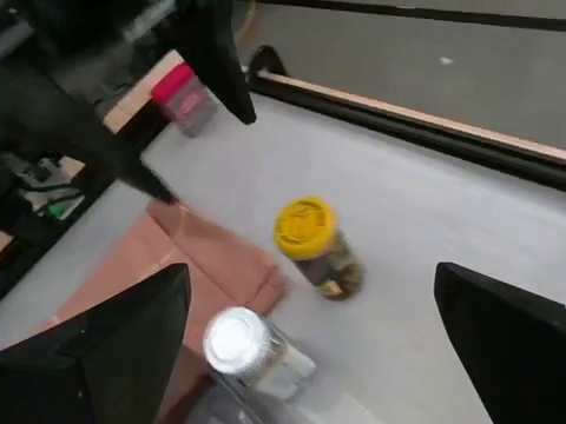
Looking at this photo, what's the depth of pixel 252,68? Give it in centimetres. 57.5 centimetres
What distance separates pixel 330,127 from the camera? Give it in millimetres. 487 millimetres
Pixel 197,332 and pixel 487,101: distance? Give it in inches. 58.8 inches
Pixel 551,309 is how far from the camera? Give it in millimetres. 75 millimetres
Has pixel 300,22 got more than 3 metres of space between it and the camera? No
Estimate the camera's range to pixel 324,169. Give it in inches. 17.9 inches
